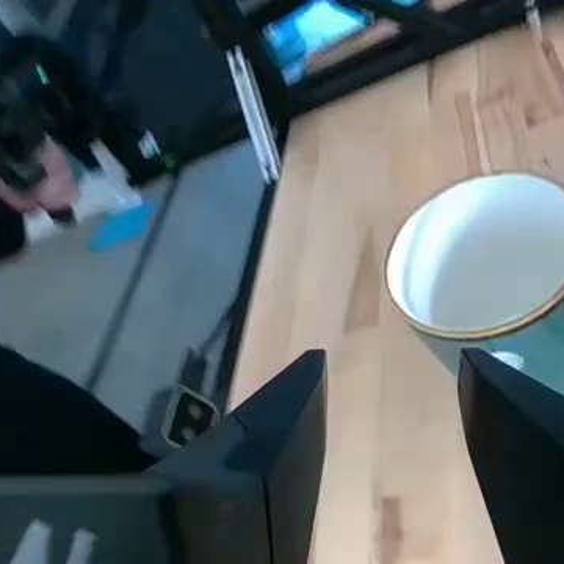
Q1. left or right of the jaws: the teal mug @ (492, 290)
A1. right

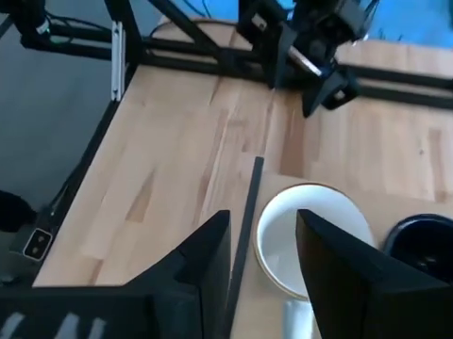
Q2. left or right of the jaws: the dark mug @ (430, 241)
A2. right

